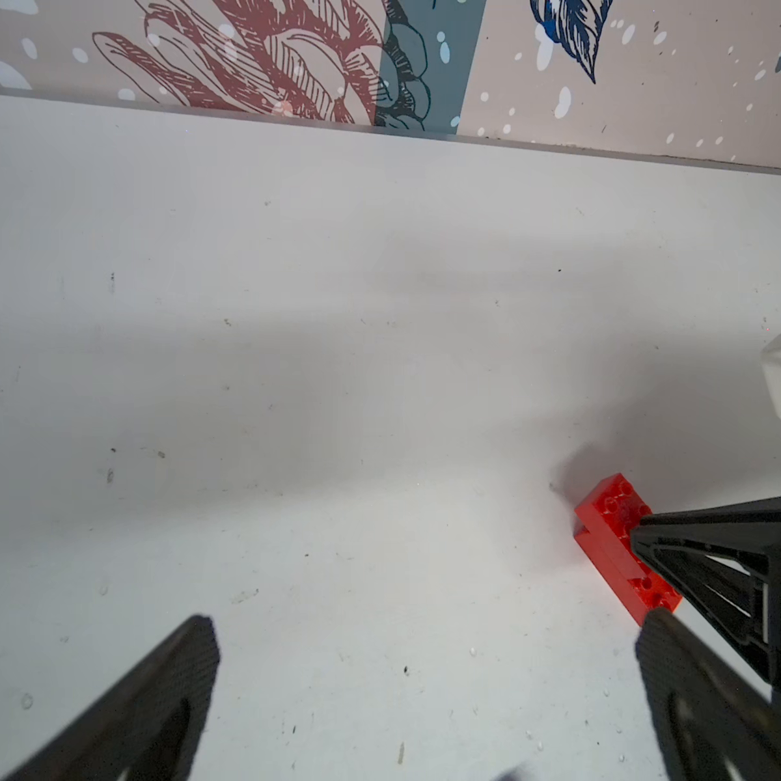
The left/right displacement of the red bricks relative to the tool tip is 117 millimeters to the right.
Counting only the direction the gripper points, the red bricks is ahead of the jaw tips by 124 millimeters.
